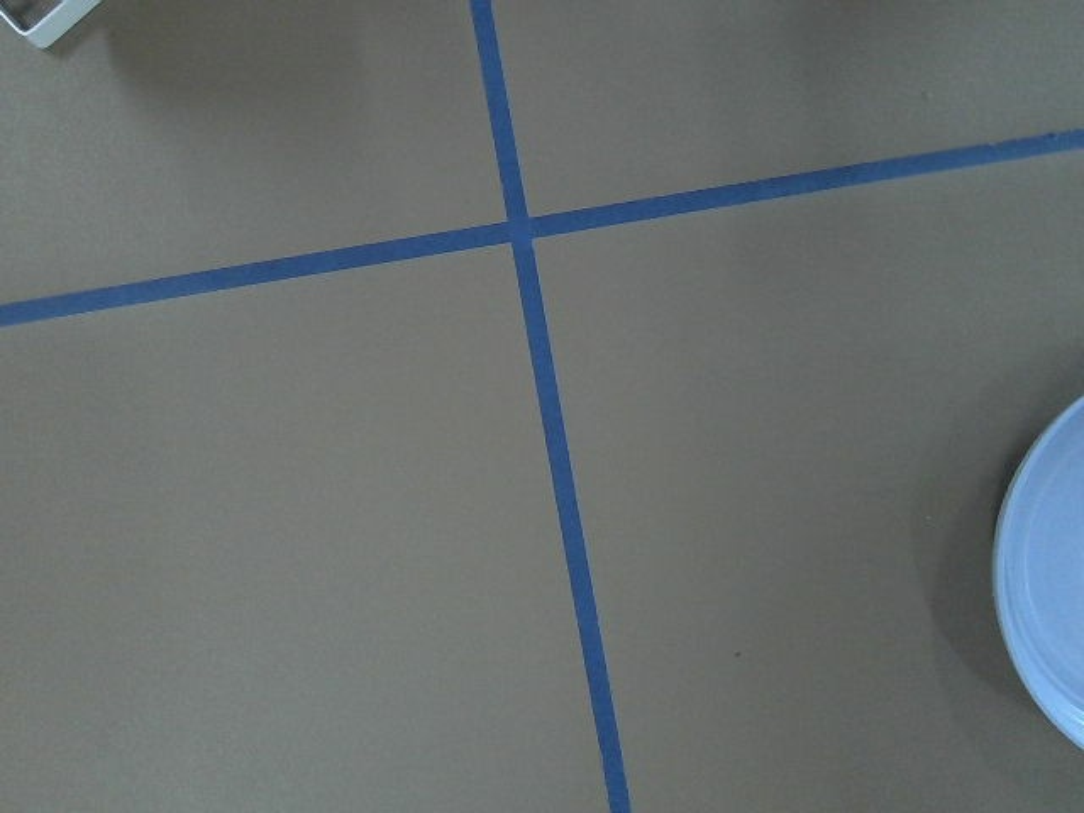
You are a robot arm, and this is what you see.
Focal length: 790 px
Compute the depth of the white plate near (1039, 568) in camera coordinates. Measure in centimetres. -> about 37.9 centimeters
